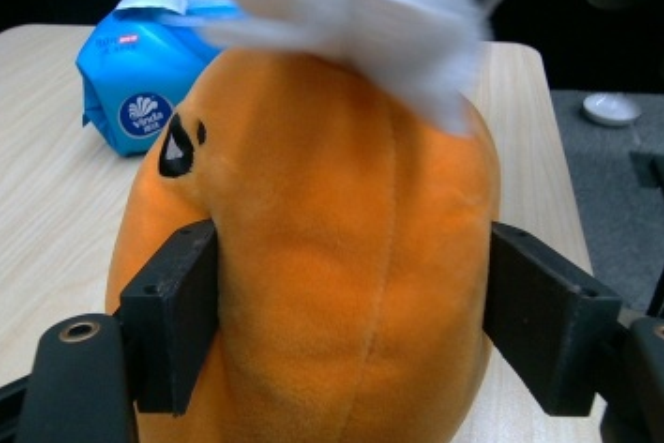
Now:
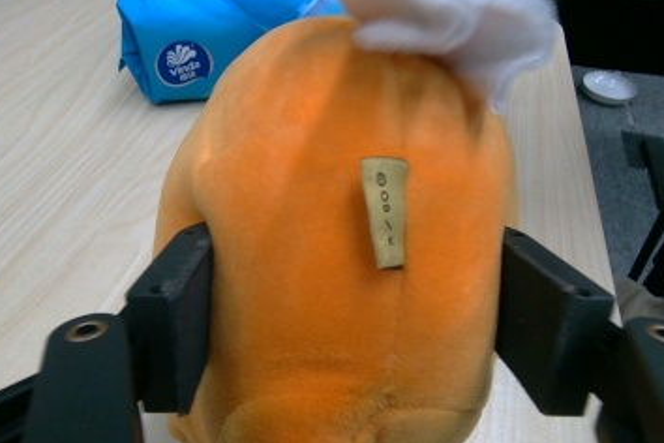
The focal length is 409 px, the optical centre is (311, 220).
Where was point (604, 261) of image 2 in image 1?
hidden
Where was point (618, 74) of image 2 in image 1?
[619, 95]
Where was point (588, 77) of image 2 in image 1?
[588, 101]
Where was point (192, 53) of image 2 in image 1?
[153, 104]
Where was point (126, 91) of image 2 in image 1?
[95, 146]
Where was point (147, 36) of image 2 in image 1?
[107, 91]
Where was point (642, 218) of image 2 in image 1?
[660, 240]
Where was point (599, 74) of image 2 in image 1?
[599, 96]
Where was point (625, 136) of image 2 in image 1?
[633, 156]
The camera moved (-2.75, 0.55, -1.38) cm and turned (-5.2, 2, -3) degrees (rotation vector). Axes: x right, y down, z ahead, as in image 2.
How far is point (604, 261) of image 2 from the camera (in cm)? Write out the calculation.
Match in image 1: hidden, so can't triangulate
Depth ≈ 20.2 cm
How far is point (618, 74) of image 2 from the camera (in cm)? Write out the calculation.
Match in image 1: (619, 95)
Lens distortion: small
Without the rotation = (619, 95) rotated by (5.2, -2, 3) degrees = (613, 73)
Parallax in x = 613 − 618 = -5 px, too small to triangulate
Depth ≈ 138.6 cm
